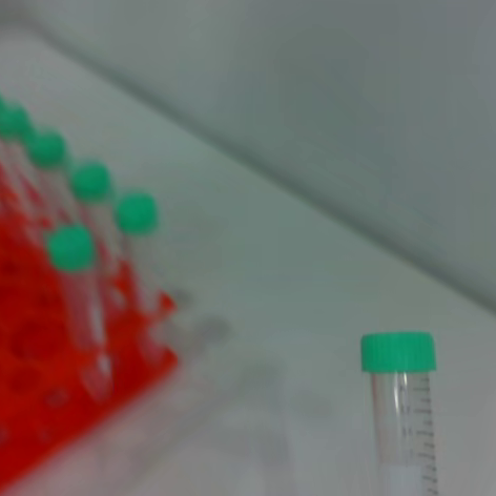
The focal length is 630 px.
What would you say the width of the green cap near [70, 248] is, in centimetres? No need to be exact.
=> 2 centimetres.
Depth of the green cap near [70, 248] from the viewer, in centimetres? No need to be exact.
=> 29 centimetres.
